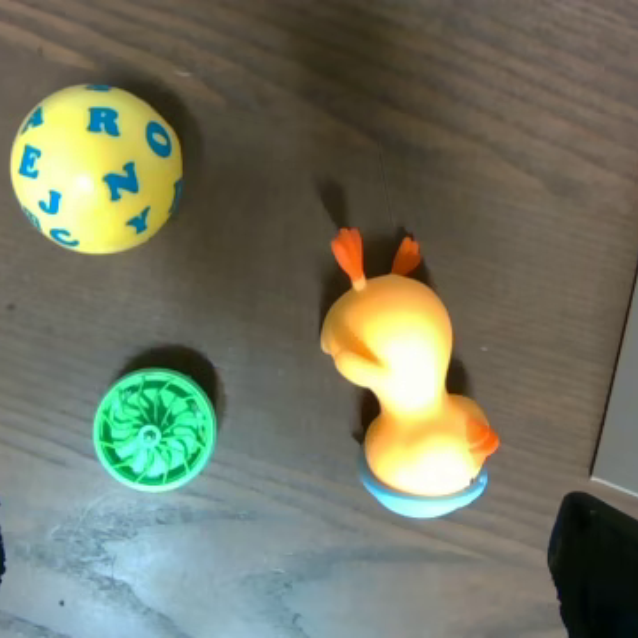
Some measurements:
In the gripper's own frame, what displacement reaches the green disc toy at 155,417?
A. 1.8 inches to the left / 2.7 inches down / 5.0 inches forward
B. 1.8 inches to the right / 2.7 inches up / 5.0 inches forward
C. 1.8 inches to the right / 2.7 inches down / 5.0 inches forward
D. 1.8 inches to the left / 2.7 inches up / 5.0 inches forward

A

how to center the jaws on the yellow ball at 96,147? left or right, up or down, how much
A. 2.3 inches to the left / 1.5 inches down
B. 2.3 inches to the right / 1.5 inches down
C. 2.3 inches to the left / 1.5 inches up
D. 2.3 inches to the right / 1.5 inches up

C

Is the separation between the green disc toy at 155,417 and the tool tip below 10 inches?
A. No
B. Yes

B

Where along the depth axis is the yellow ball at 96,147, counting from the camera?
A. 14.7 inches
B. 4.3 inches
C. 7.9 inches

C

